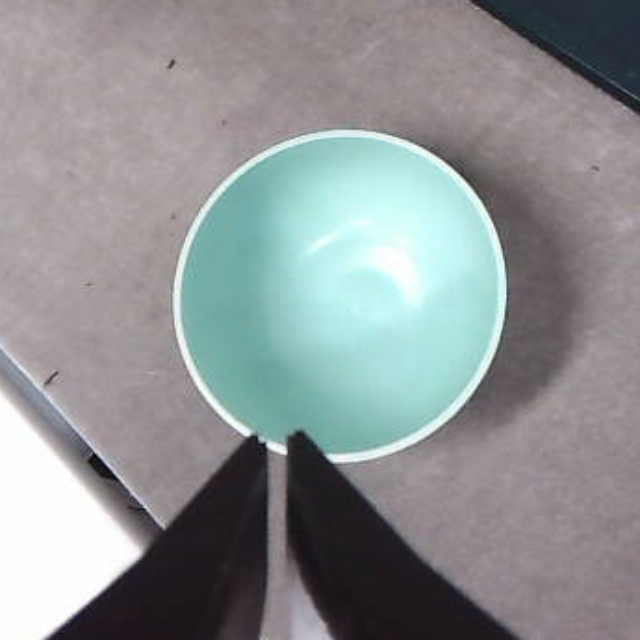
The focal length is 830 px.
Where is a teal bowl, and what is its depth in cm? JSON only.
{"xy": [338, 299], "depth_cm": 34.4}
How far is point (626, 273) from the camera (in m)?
0.322
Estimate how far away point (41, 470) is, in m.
0.366
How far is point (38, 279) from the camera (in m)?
0.393
